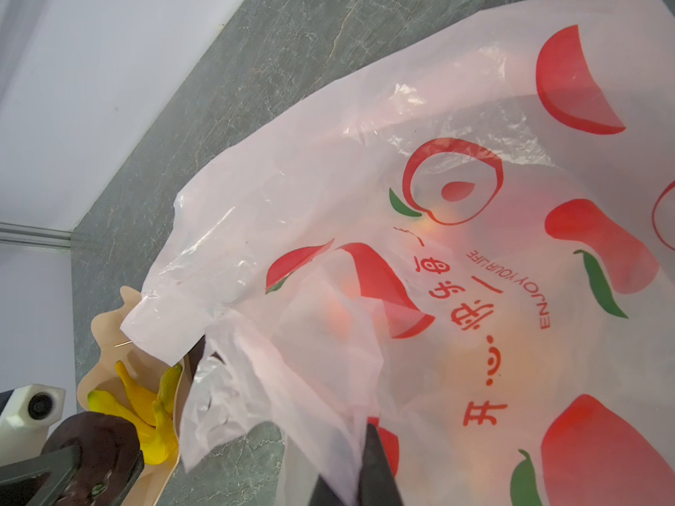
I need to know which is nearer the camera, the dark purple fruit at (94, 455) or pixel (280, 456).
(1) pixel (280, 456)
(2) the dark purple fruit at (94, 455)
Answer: 2
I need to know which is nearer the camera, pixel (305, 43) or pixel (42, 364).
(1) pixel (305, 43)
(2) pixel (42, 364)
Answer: 1
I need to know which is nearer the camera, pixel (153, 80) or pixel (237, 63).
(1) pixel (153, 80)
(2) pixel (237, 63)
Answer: 2
